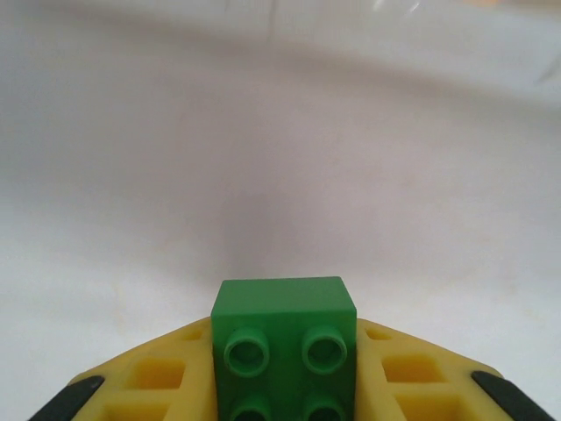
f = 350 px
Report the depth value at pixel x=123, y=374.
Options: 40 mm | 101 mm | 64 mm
64 mm
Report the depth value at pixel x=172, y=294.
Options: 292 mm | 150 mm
150 mm
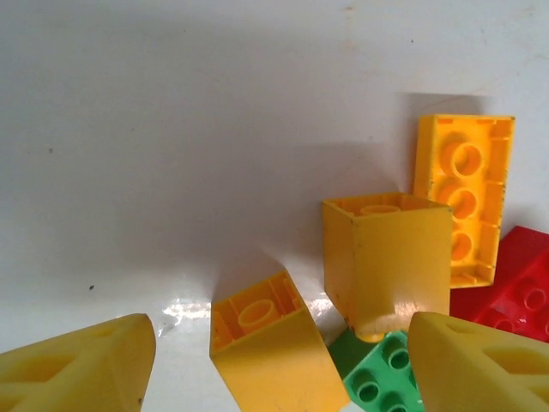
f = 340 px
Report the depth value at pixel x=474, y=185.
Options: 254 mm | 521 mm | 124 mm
124 mm
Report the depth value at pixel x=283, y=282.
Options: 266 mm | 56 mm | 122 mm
122 mm
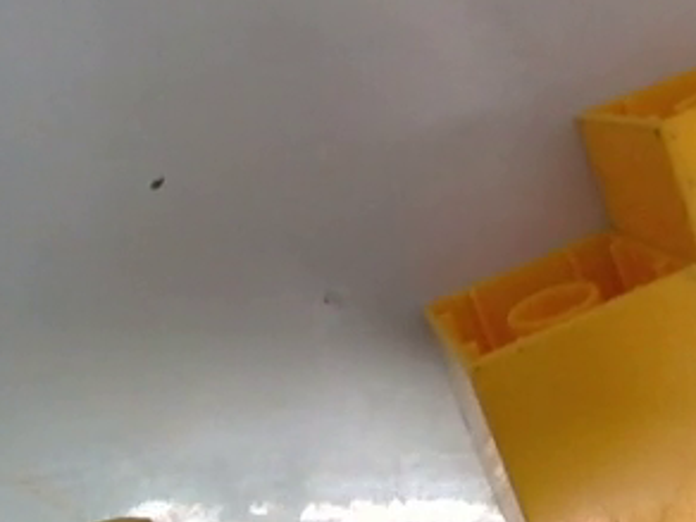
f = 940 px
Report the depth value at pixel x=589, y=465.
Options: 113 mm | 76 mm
113 mm
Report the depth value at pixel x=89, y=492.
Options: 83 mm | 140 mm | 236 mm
140 mm
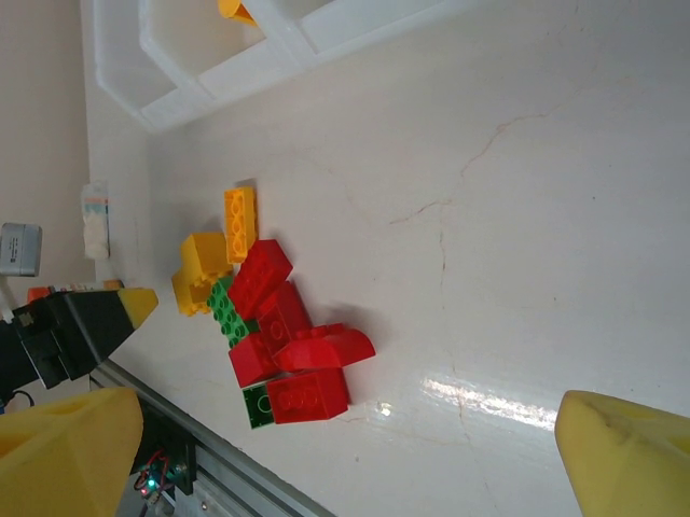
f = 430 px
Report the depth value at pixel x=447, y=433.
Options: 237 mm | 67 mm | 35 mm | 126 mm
237 mm
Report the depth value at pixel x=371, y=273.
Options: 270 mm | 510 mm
270 mm
